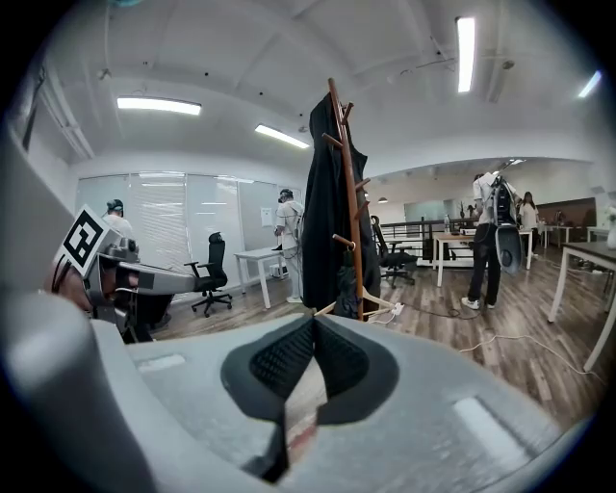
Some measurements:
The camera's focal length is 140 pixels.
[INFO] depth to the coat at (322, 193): 1.9 ft
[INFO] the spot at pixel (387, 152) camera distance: 9.5 ft
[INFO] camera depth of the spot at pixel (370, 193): 13.3 ft
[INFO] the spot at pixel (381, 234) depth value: 7.4 ft
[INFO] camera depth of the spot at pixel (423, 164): 8.1 ft
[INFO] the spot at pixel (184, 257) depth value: 7.8 ft
